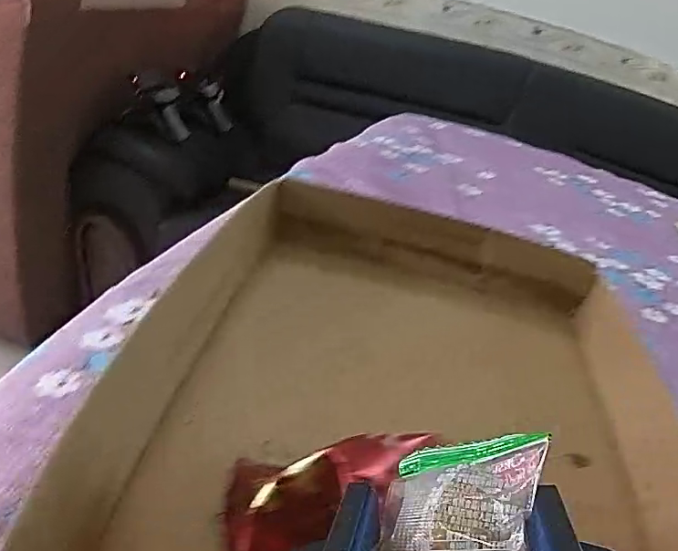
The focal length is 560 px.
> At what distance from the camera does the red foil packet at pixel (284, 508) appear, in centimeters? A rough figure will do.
Relative to the camera, the red foil packet at pixel (284, 508) sits at a depth of 14 cm.
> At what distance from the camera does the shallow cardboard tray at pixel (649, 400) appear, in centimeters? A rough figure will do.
Relative to the camera, the shallow cardboard tray at pixel (649, 400) sits at a depth of 22 cm.
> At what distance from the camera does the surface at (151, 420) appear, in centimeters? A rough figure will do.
Relative to the camera, the surface at (151, 420) sits at a depth of 19 cm.
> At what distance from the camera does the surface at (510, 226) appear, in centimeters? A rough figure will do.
Relative to the camera, the surface at (510, 226) sits at a depth of 45 cm.
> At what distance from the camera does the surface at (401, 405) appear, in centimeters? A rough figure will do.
Relative to the camera, the surface at (401, 405) sits at a depth of 23 cm.
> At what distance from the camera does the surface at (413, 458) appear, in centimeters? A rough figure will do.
Relative to the camera, the surface at (413, 458) sits at a depth of 13 cm.
